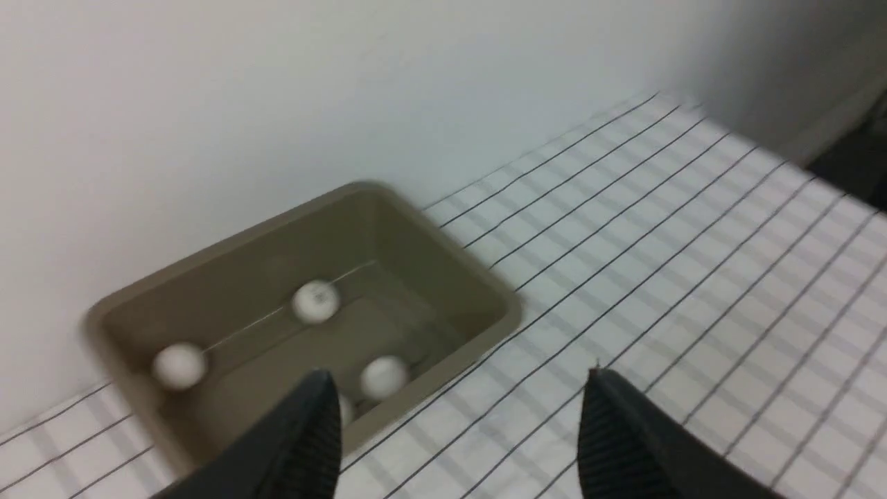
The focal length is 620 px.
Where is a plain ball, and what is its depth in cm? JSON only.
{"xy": [180, 361], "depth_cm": 54.4}
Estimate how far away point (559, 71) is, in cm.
71.2
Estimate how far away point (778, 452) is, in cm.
54.5
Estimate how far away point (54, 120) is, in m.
0.408
